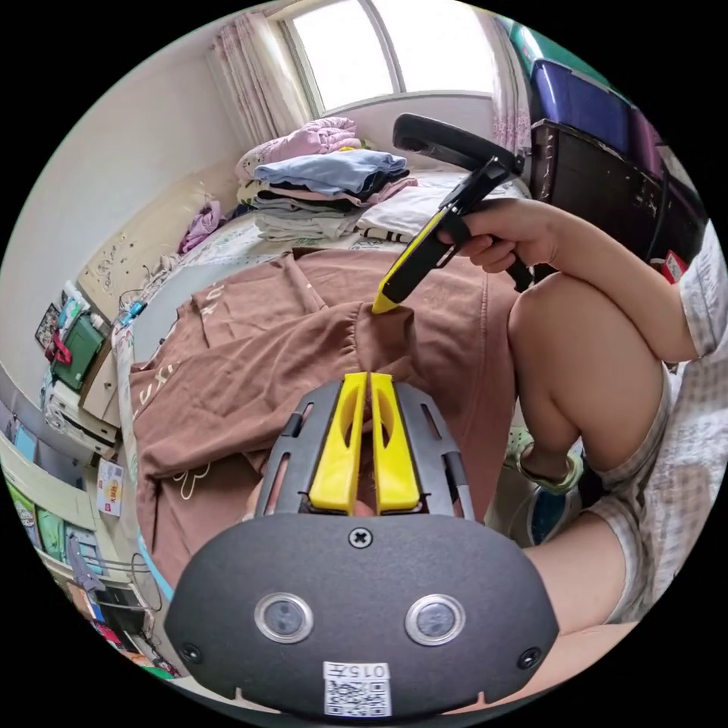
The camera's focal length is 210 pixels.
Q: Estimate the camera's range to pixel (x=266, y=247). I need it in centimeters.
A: 55.5
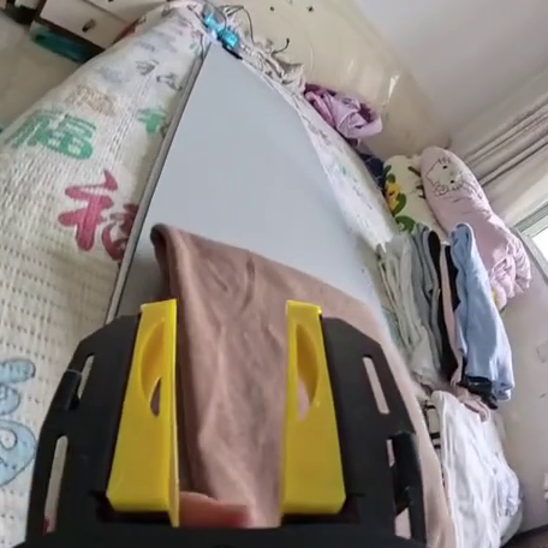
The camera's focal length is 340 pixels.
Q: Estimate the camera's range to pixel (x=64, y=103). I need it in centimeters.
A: 32.1
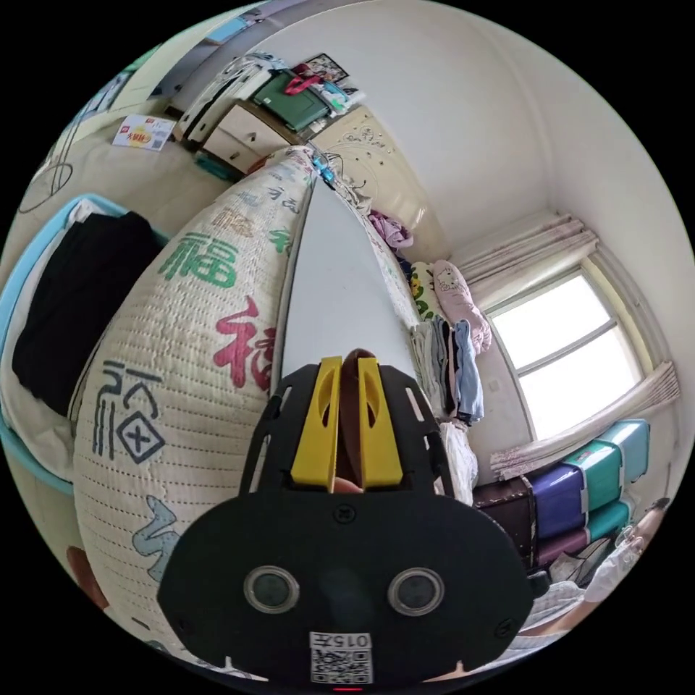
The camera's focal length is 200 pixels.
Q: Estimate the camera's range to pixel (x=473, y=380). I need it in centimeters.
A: 69.0
